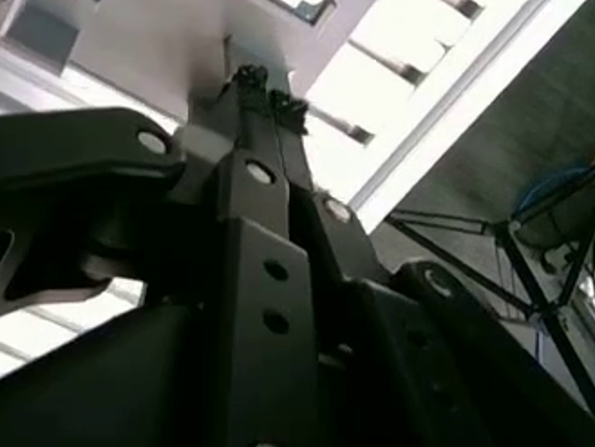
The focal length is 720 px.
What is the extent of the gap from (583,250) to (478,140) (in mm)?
301

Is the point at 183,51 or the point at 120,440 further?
the point at 183,51

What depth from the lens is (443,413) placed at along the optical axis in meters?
0.085

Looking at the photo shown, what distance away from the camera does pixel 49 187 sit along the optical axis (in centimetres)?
9.2

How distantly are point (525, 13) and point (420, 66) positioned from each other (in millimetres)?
52

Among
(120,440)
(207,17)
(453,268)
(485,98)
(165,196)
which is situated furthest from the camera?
(453,268)

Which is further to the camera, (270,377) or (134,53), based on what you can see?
(134,53)

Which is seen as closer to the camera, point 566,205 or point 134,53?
point 134,53

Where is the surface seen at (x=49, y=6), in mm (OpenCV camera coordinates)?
(-111, -98, 308)

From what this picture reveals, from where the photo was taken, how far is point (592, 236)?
1.209m

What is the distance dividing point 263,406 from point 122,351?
0.056 ft

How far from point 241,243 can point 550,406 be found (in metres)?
0.048

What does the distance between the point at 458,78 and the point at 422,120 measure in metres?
0.027

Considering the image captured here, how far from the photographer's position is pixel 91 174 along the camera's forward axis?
9.7cm

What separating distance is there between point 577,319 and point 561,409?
1142 mm

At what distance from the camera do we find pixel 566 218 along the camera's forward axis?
4.804ft

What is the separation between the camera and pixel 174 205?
0.360 ft

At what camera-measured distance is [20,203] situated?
0.295ft

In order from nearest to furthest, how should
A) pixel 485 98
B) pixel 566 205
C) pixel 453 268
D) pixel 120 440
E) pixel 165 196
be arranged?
pixel 120 440 < pixel 165 196 < pixel 485 98 < pixel 453 268 < pixel 566 205

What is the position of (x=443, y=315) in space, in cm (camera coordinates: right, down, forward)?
(2.2, 1.4, 11.7)

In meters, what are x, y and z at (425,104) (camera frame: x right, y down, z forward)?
(0.063, -0.060, 0.365)

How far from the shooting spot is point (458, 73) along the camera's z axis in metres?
0.356

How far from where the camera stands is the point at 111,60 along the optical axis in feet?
1.074
